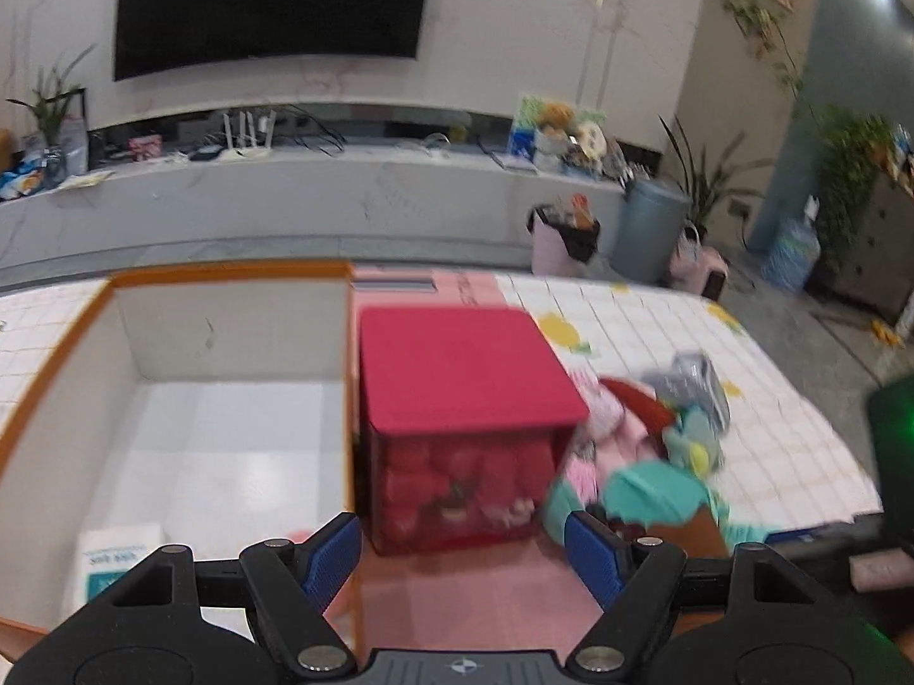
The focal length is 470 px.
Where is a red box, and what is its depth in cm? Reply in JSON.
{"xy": [472, 412], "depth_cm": 23.4}
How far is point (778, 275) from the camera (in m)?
2.106
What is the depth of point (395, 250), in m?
1.566
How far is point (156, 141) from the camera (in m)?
1.368
